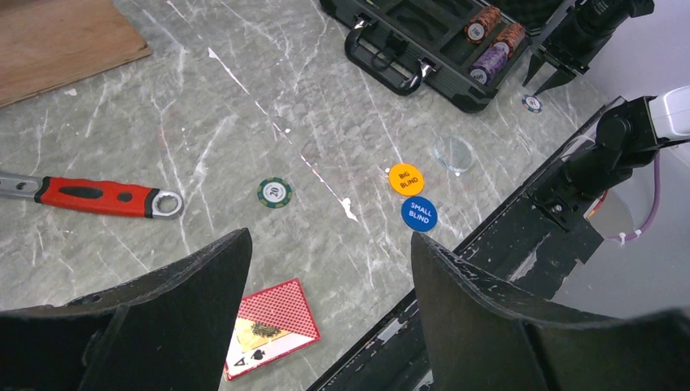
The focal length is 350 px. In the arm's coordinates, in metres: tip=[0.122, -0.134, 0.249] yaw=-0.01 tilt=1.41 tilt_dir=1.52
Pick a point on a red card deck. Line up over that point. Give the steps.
Red card deck: at (272, 326)
Going straight down, the gripper lands at: (279, 326)
Offset right in the picture ≈ -0.005 m
Offset up in the picture ≈ 0.001 m
Picture right, in the arm's axes = (cos(yaw), sin(yaw)) = (cos(-0.01), sin(-0.01)) = (1.000, -0.010)
Picture up, in the arm's axes = (-sin(yaw), cos(yaw)) = (0.010, 1.000)
Move = offset right · picture right + offset up · picture up = -0.005 · (1.000, -0.010) + 0.001 · (0.010, 1.000) = (-0.005, 0.001) m
New position = tip + move = (0.122, -0.134) + (-0.005, 0.001) = (0.117, -0.133) m
Distance to move = √((-0.005)² + 0.001²) = 0.005 m
Lined up to begin with (within 0.02 m)? 0.005 < 0.02, so yes
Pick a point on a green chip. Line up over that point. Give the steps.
Green chip: at (274, 192)
Going straight down, the gripper lands at: (279, 326)
Offset right in the picture ≈ -0.019 m
Offset up in the picture ≈ 0.154 m
Picture right, in the arm's axes = (cos(yaw), sin(yaw)) = (cos(-0.01), sin(-0.01)) = (1.000, -0.010)
Picture up, in the arm's axes = (-sin(yaw), cos(yaw)) = (0.010, 1.000)
Move = offset right · picture right + offset up · picture up = -0.019 · (1.000, -0.010) + 0.154 · (0.010, 1.000) = (-0.017, 0.154) m
New position = tip + move = (0.122, -0.134) + (-0.017, 0.154) = (0.105, 0.020) m
Distance to move = √((-0.017)² + 0.154²) = 0.155 m
Lined up to begin with (within 0.02 m)? 0.155 ≥ 0.02, so no
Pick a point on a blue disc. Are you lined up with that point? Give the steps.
Blue disc: at (419, 213)
Going straight down, the gripper lands at: (279, 326)
Offset right in the picture ≈ 0.166 m
Offset up in the picture ≈ 0.149 m
Picture right, in the arm's axes = (cos(yaw), sin(yaw)) = (cos(-0.01), sin(-0.01)) = (1.000, -0.010)
Picture up, in the arm's axes = (-sin(yaw), cos(yaw)) = (0.010, 1.000)
Move = offset right · picture right + offset up · picture up = 0.166 · (1.000, -0.010) + 0.149 · (0.010, 1.000) = (0.167, 0.147) m
New position = tip + move = (0.122, -0.134) + (0.167, 0.147) = (0.289, 0.013) m
Distance to move = √(0.167² + 0.147²) = 0.222 m
Lined up (within 0.02 m)? 0.222 ≥ 0.02, so no
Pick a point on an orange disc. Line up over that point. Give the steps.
Orange disc: at (405, 178)
Going straight down, the gripper lands at: (279, 326)
Offset right in the picture ≈ 0.150 m
Offset up in the picture ≈ 0.199 m
Picture right, in the arm's axes = (cos(yaw), sin(yaw)) = (cos(-0.01), sin(-0.01)) = (1.000, -0.010)
Picture up, in the arm's axes = (-sin(yaw), cos(yaw)) = (0.010, 1.000)
Move = offset right · picture right + offset up · picture up = 0.150 · (1.000, -0.010) + 0.199 · (0.010, 1.000) = (0.152, 0.198) m
New position = tip + move = (0.122, -0.134) + (0.152, 0.198) = (0.274, 0.064) m
Distance to move = √(0.152² + 0.198²) = 0.250 m
Lined up to begin with (within 0.02 m)? 0.250 ≥ 0.02, so no
